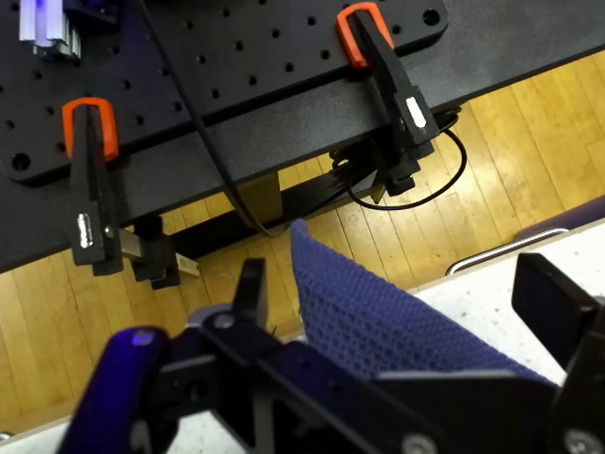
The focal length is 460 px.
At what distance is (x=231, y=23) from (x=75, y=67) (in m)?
0.104

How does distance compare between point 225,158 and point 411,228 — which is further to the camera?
point 411,228

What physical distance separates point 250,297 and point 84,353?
1.092 m

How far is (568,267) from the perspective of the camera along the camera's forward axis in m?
0.233

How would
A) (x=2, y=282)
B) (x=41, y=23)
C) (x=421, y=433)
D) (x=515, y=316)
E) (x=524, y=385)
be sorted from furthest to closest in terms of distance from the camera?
(x=2, y=282), (x=41, y=23), (x=515, y=316), (x=524, y=385), (x=421, y=433)

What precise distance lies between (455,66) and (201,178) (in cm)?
18.5

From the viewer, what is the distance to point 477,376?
97 millimetres

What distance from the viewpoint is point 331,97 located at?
0.310 meters

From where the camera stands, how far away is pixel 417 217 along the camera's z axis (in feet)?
3.628

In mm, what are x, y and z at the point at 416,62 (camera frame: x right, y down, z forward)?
(76, -110, 309)

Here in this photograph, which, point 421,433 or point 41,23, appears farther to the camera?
point 41,23

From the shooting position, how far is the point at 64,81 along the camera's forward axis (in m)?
0.295

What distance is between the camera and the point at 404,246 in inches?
43.35

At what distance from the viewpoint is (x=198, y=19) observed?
0.304 m

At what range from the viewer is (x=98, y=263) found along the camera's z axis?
10.43 inches

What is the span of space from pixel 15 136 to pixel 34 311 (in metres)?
0.931

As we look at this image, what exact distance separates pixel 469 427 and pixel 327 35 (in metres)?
0.274

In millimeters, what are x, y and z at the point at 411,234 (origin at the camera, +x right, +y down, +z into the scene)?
(261, 19, 1103)

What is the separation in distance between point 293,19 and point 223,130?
0.087 meters

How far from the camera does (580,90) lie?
3.760ft

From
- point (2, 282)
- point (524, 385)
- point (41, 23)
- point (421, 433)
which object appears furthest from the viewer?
point (2, 282)

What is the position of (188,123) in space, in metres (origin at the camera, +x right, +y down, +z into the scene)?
(-0.073, -0.067, 0.297)

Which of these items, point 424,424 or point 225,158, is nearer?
point 424,424
